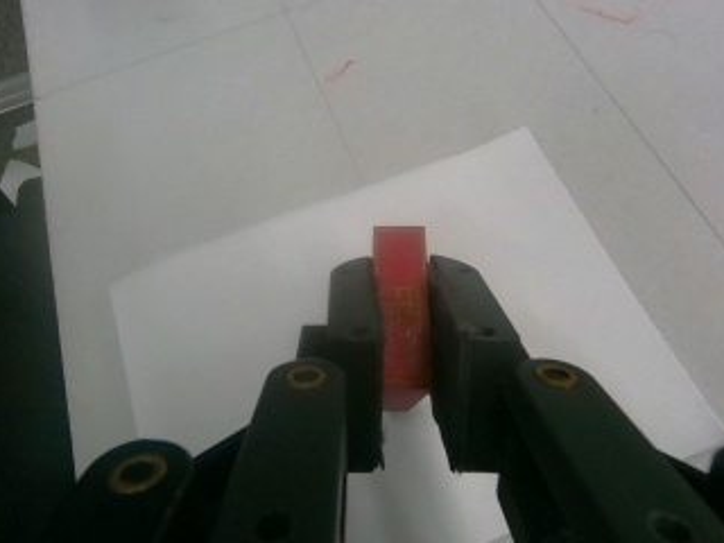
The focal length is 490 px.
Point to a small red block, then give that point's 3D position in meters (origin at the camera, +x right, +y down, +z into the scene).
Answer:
(401, 311), at (0.008, 0.008, 0.096)

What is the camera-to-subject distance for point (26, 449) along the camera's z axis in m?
0.143

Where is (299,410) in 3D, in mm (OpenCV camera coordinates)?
(-8, 18, 64)

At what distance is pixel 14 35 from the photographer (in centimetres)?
101.1

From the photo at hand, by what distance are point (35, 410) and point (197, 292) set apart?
2.41 inches

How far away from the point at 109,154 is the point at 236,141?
1.87 inches

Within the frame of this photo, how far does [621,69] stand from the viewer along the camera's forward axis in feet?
0.573

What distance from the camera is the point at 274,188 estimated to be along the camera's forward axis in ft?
0.549

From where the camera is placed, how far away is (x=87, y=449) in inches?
5.46

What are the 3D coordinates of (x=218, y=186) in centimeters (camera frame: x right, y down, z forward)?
(-5.0, -2.9, 16.9)

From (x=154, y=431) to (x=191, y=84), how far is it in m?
0.128

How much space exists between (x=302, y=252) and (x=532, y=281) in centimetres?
7.1

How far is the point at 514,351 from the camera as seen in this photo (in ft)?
0.247

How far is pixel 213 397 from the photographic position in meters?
0.140

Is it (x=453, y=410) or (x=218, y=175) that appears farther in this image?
(x=218, y=175)

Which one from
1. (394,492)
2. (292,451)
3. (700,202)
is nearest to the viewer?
(292,451)

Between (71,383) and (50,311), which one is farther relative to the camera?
(50,311)

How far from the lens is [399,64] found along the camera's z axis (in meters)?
0.184
